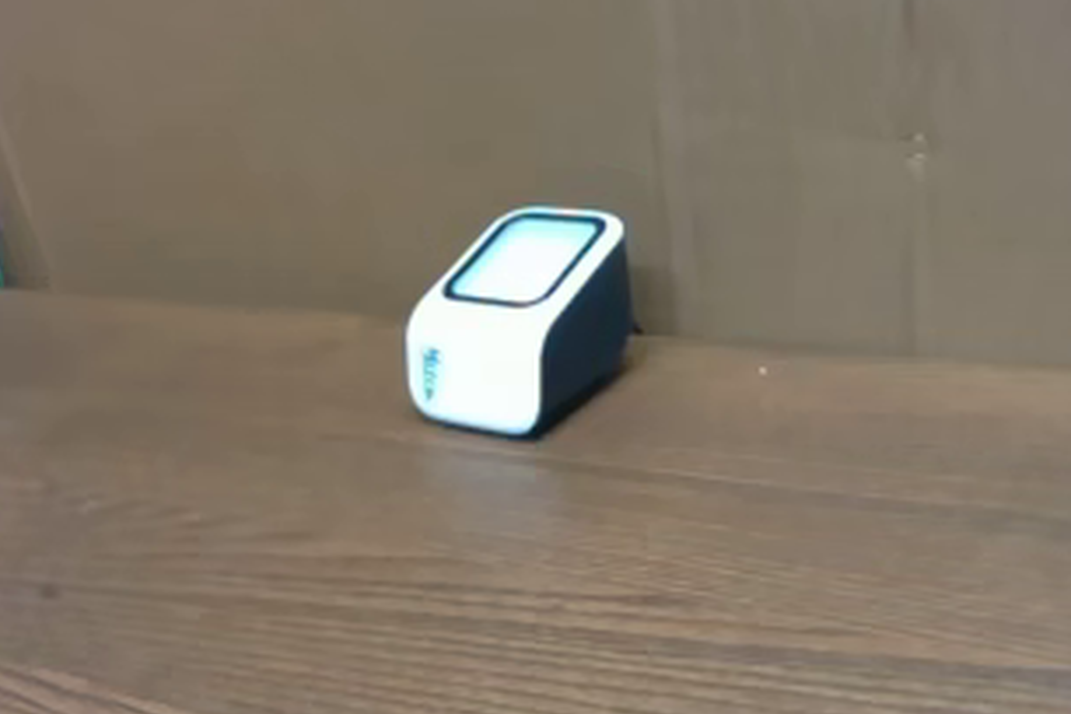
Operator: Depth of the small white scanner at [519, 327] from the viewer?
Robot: It's 58 centimetres away.
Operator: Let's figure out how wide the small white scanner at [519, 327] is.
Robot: About 12 centimetres across.
